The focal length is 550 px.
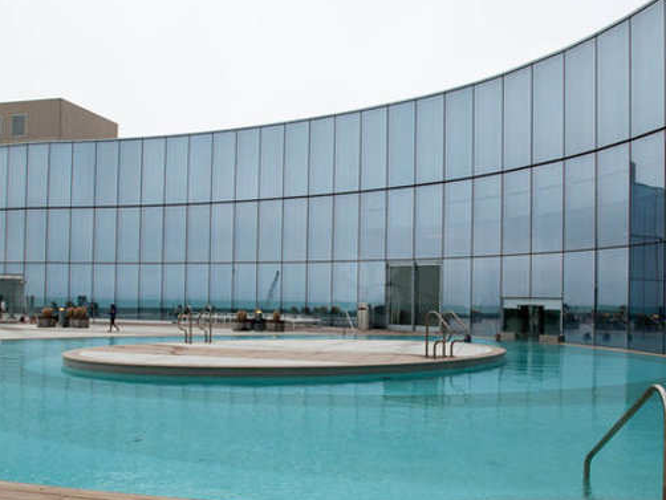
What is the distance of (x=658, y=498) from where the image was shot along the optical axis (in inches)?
164

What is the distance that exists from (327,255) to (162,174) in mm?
12693

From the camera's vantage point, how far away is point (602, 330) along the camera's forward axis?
19844 millimetres

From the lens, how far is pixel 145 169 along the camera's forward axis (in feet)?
120

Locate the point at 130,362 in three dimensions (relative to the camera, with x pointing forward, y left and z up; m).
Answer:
(11.35, 4.11, -2.32)

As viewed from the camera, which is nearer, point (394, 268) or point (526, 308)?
point (526, 308)

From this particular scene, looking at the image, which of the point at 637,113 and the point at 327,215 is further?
the point at 327,215

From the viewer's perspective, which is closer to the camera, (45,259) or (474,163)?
(474,163)

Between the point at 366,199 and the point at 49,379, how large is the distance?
21.2 meters

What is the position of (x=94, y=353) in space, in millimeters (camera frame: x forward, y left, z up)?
(13096, 5547, -2443)

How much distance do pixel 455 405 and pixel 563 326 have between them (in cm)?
1536

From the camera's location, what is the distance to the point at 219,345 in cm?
1643

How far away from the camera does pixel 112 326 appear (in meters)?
27.1

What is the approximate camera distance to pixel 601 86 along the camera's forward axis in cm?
2019

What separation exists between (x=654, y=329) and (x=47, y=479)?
17999 millimetres

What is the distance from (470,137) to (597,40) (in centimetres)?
691

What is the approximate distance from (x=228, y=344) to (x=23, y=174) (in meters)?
29.6

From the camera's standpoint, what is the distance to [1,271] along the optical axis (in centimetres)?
3898

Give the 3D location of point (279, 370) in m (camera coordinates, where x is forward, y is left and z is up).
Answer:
(10.74, 1.04, -2.38)

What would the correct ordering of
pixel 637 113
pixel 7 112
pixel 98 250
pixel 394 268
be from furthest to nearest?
pixel 7 112, pixel 98 250, pixel 394 268, pixel 637 113

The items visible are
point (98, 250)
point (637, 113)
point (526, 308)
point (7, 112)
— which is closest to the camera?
point (637, 113)

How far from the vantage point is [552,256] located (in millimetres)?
22151

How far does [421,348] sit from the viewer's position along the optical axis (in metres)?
15.9
